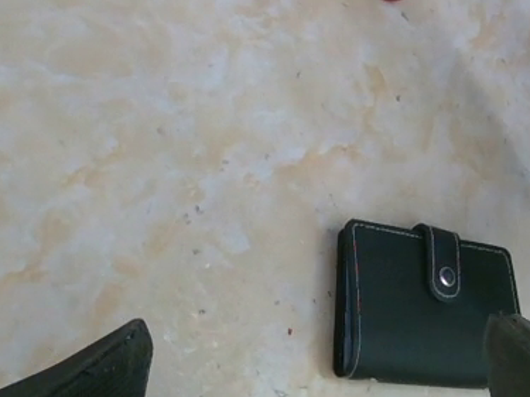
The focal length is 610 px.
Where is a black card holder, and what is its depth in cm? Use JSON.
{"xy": [427, 283], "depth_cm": 29.9}
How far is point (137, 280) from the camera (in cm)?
24.7
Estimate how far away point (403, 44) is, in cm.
36.6
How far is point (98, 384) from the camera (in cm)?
10.9
